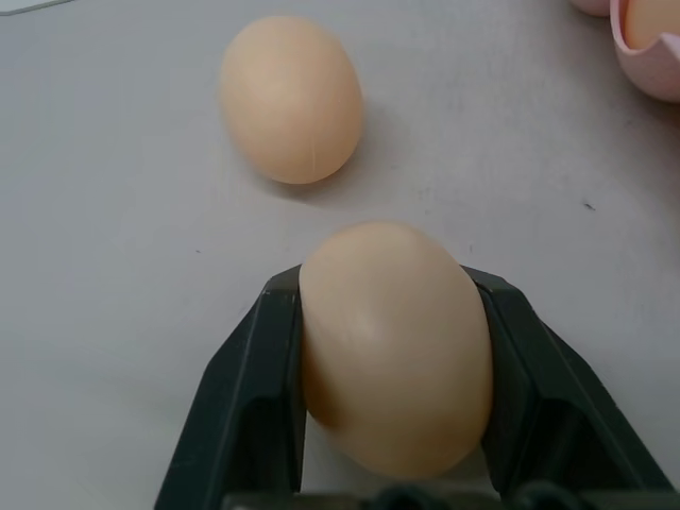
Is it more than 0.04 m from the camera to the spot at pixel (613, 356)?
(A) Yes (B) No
(A) Yes
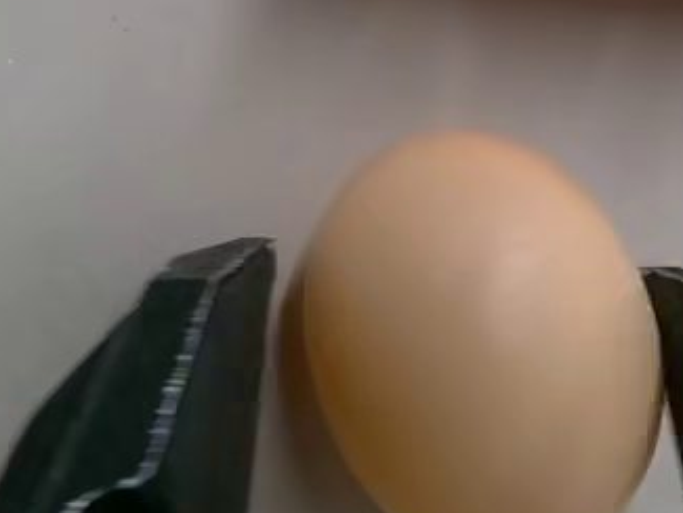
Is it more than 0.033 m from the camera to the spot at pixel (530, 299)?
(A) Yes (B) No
(A) Yes
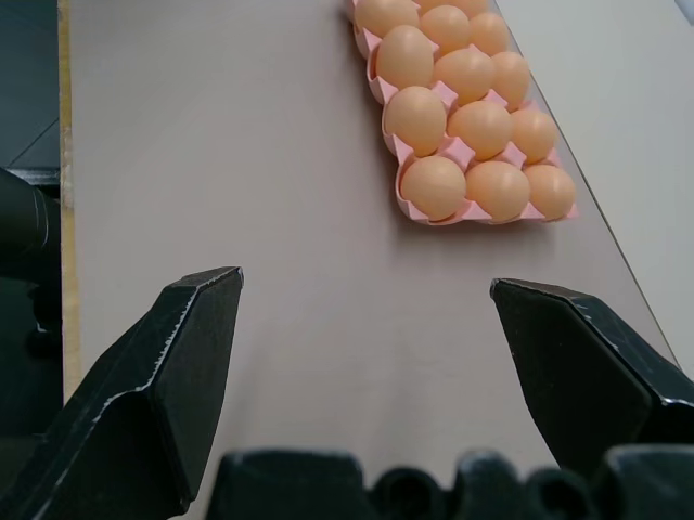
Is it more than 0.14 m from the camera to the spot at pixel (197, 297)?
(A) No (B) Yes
(A) No
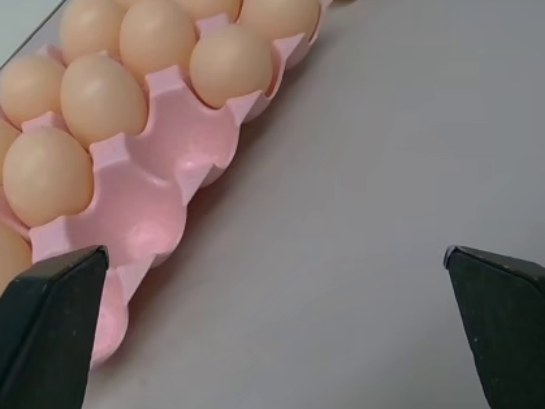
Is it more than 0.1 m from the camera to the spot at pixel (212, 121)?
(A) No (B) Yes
(B) Yes
